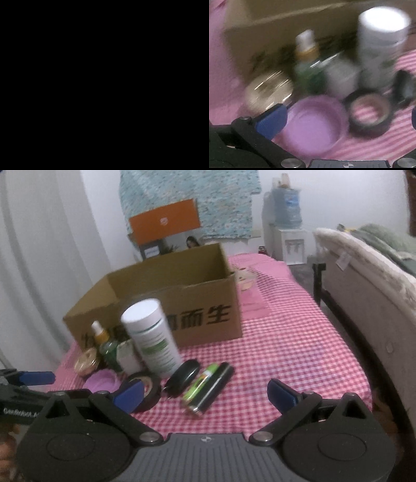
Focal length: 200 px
Of the point at (288,159) and the purple lid @ (312,127), the shallower in depth is the point at (288,159).
Taking depth into account, the purple lid @ (312,127) and the point at (288,159) are 6.4 in apart.
The distance between the lens and the point at (279,142) is 8.9 in.
Measured in 3D, the distance from the point at (279,142) to the point at (337,62) is 4.8 in.
